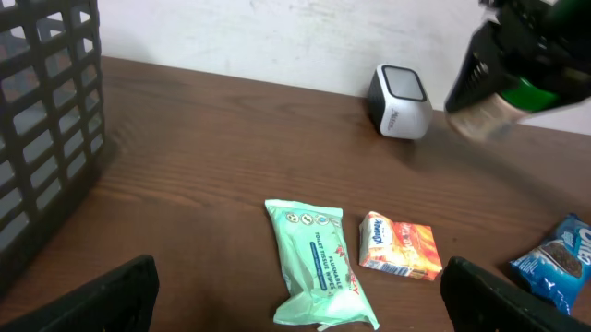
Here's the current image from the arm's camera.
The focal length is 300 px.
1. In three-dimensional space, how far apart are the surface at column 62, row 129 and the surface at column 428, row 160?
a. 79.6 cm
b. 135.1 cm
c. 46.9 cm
c
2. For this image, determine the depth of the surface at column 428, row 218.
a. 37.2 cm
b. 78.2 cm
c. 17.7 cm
a
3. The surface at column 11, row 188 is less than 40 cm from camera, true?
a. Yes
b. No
a
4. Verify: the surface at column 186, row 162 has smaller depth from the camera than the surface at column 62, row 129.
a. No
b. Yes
a
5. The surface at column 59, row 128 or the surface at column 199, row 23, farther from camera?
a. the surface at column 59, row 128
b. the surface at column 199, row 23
b
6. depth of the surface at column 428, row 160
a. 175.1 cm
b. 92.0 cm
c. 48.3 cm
c
